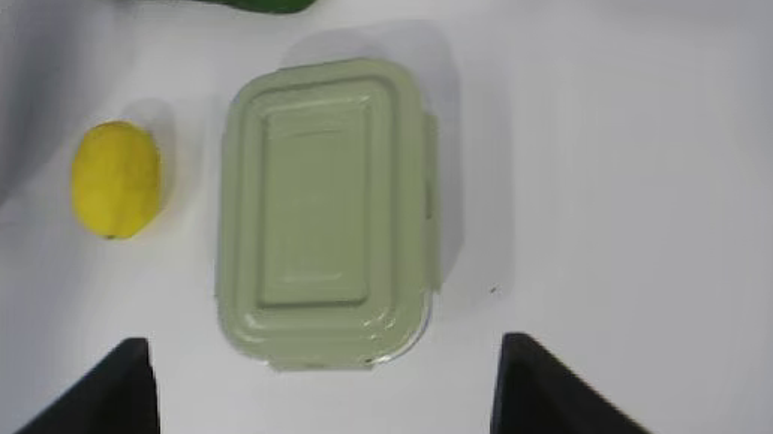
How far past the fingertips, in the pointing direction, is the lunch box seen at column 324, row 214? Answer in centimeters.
I'd say 20.9 cm.
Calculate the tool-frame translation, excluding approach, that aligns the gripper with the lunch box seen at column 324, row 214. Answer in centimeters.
Move the gripper 0.6 cm to the right and 5.9 cm down.
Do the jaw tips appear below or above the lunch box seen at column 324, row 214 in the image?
The jaw tips appear below the lunch box seen at column 324, row 214 in the image.
